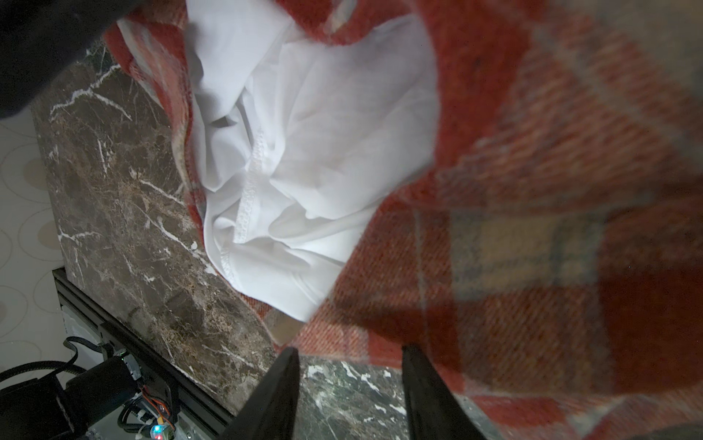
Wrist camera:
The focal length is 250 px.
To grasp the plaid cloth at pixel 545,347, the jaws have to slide right.
